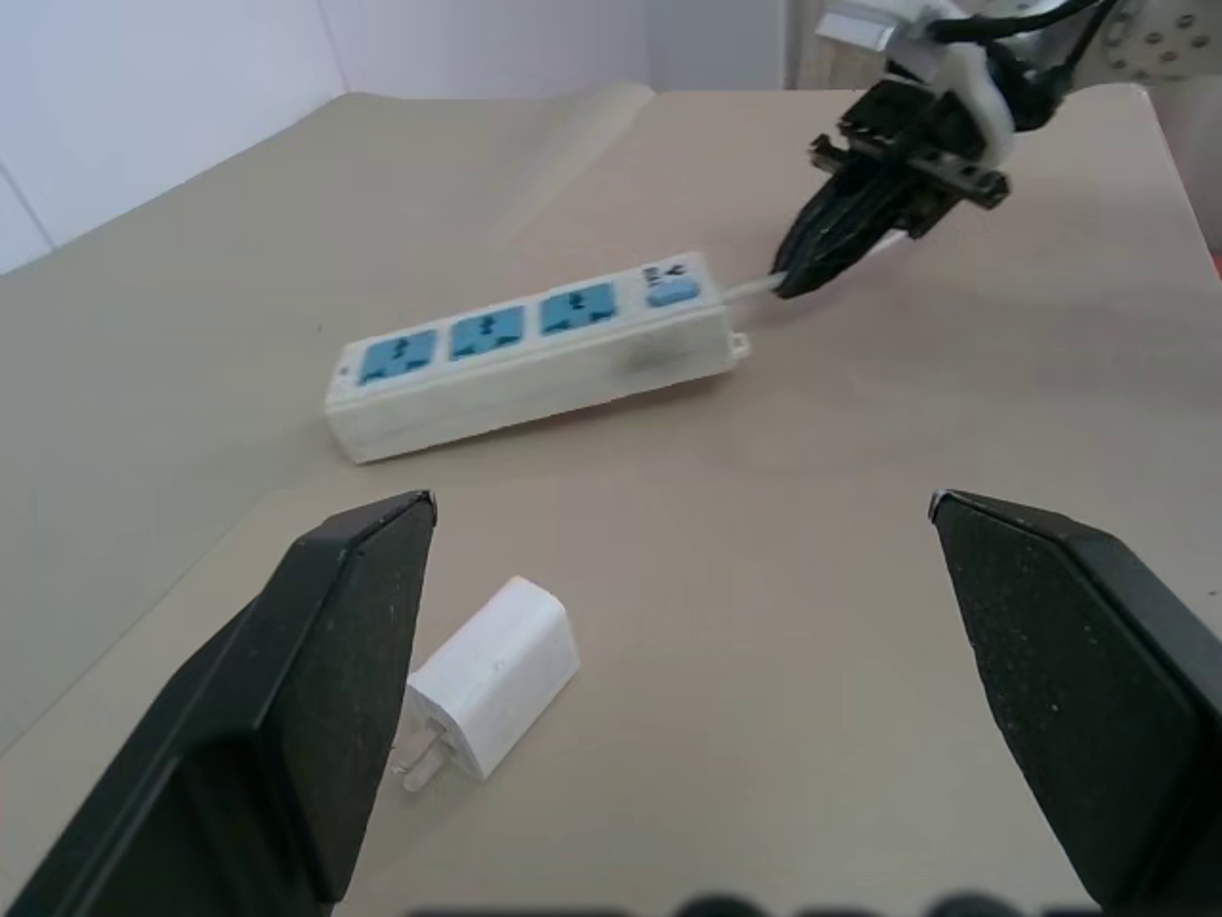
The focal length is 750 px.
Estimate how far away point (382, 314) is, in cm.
43.2
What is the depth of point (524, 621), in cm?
21.4
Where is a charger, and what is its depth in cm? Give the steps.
Pixel: (495, 679)
Endpoints: (399, 775), (564, 610)
Apparent size = √((564 - 399)² + (775 - 610)²) = 233 px
Real size ≈ 6.8 cm
Depth = focal length × real size / apparent size = 750 × 6.8 / 233 = 21.9 cm
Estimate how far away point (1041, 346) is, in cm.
33.8
